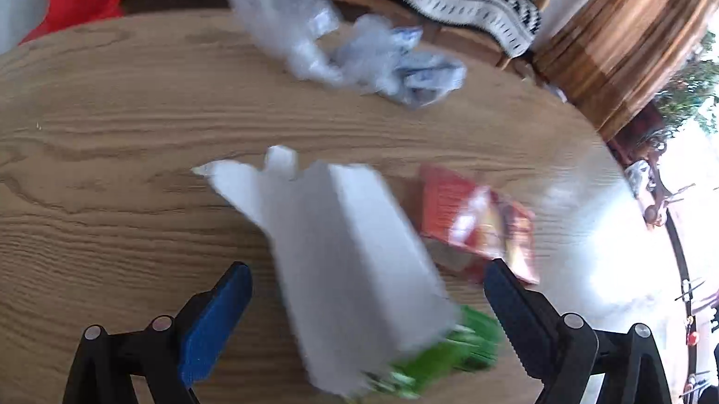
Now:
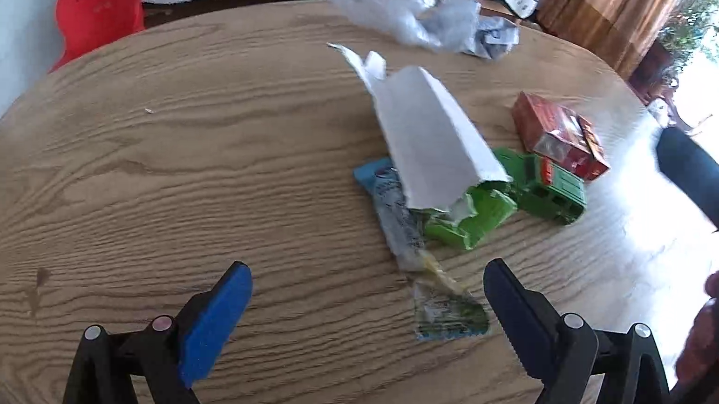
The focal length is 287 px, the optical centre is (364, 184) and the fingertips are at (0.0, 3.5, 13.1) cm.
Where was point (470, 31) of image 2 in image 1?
[383, 69]
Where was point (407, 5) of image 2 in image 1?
[302, 28]
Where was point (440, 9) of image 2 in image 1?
[349, 37]
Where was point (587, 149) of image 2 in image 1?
[504, 257]
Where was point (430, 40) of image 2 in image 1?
[327, 74]
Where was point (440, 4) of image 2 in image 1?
[348, 31]
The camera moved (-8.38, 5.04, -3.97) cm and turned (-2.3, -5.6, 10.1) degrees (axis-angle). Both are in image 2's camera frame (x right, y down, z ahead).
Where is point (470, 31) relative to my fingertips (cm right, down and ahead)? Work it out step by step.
In image 1: (383, 69)
Lens distortion: too large to triangulate
Depth ≈ 23.2 cm
Right of the camera ≈ 10.0 cm
Down from the camera ≈ -14.5 cm
From the fingertips = (right, down, depth) − fingertips = (10.0, -14.5, 23.2) − (0.0, 3.5, 13.1) = (10.0, -18.0, 10.1) cm
If I closed now, would that point be between the fingertips? no
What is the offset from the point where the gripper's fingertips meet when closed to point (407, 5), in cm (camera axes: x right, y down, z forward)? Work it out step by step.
In image 1: (302, 28)
Lens distortion: too large to triangulate
Depth ≈ 21.3 cm
Right of the camera ≈ 3.7 cm
Down from the camera ≈ -15.5 cm
From the fingertips = (right, down, depth) − fingertips = (3.7, -15.5, 21.3) − (0.0, 3.5, 13.1) = (3.7, -19.0, 8.2) cm
If I closed now, would that point be between the fingertips? no
